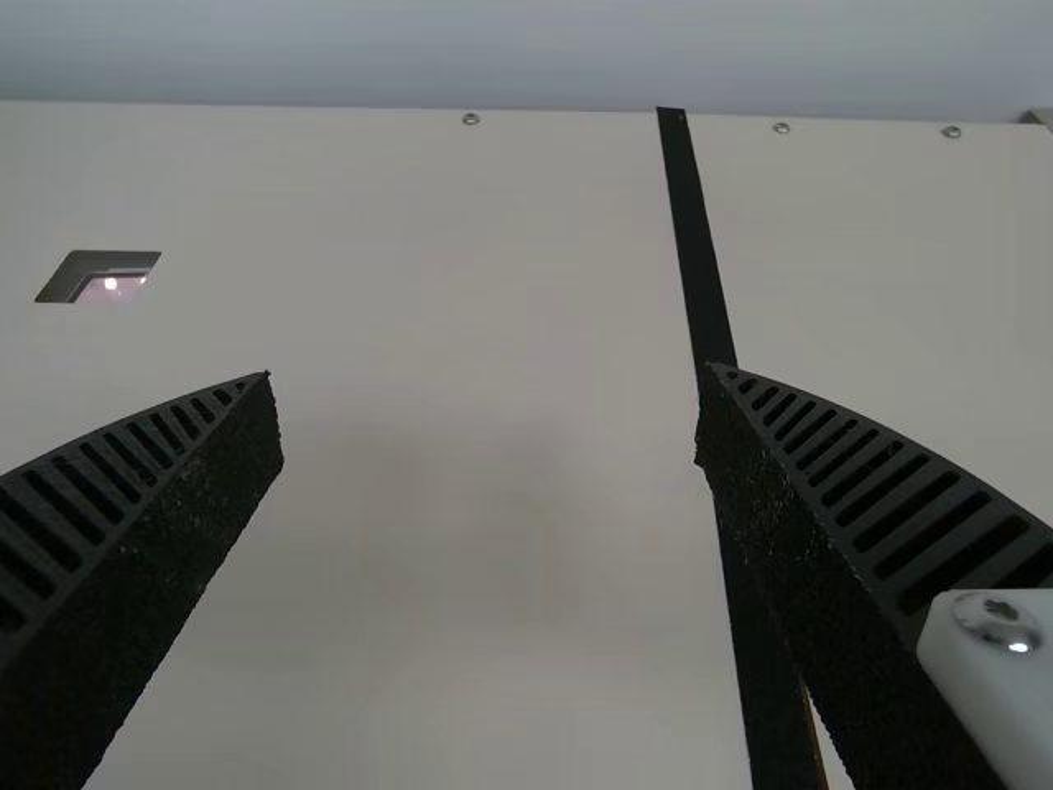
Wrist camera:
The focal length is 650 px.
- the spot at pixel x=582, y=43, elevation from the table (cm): 3.5
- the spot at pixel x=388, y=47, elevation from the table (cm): 2.7
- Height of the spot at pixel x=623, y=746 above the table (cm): 0.0
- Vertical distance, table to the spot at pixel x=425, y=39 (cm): 3.5
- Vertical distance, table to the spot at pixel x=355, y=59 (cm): 1.7
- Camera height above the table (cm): 28.3
